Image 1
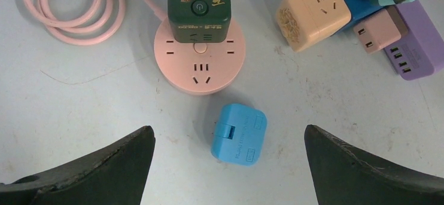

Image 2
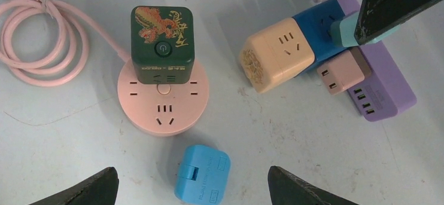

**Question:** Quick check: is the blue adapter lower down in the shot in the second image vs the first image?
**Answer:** yes

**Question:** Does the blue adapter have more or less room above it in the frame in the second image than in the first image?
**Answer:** more

